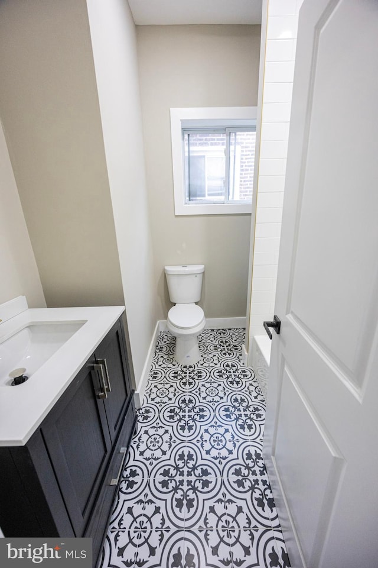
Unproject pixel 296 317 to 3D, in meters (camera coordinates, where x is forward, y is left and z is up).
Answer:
(0.79, -0.37, -0.12)

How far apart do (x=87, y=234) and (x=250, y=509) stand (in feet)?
5.18

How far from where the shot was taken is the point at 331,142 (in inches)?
22.6

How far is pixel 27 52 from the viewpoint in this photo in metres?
0.97

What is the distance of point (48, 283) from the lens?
131cm

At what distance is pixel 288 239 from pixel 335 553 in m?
0.92

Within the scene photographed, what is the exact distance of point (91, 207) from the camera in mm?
1174

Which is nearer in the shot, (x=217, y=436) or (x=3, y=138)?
(x=3, y=138)

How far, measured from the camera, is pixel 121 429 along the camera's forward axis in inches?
48.3

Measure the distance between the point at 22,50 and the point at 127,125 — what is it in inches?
24.4

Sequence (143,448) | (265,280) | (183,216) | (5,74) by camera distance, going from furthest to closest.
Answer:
(183,216), (265,280), (143,448), (5,74)

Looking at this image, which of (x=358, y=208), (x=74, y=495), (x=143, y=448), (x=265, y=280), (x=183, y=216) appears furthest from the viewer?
(x=183, y=216)

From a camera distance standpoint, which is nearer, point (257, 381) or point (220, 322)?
point (257, 381)

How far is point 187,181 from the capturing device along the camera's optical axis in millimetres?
2266

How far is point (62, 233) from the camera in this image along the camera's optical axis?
1.22 metres

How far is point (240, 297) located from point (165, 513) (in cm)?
185

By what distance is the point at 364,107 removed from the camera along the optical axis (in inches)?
18.2

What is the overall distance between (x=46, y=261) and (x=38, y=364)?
1.82 feet

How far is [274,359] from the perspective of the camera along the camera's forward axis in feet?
3.39

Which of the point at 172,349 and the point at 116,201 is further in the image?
the point at 172,349

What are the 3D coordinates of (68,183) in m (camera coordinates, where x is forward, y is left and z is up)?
(1.14, 0.61, 0.50)

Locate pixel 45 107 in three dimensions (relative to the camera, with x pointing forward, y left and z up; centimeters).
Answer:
(104, 65, 80)

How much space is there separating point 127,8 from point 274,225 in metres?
1.81
